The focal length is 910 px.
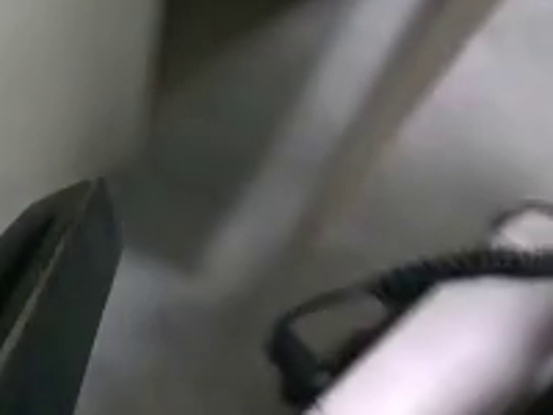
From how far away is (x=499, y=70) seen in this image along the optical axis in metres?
0.89

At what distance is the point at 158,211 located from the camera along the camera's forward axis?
765mm

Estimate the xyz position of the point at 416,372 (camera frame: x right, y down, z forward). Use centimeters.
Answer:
(8.1, 9.5, 51.3)

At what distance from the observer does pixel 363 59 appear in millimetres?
847

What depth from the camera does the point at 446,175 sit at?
848 mm

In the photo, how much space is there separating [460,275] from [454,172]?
324 mm

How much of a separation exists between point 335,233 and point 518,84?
0.26m

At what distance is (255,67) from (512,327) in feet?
1.27

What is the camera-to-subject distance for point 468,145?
861 mm

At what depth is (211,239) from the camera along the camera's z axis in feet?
2.53

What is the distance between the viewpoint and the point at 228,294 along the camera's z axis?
2.500 feet

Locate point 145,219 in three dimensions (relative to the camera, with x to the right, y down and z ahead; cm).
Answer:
(-10.6, 1.1, 76.1)

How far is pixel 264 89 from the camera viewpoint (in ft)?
2.70

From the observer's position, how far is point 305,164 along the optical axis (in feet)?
2.67

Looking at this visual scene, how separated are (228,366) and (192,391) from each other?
0.118 ft

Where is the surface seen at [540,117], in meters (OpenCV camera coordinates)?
(0.267, -0.091, 0.888)
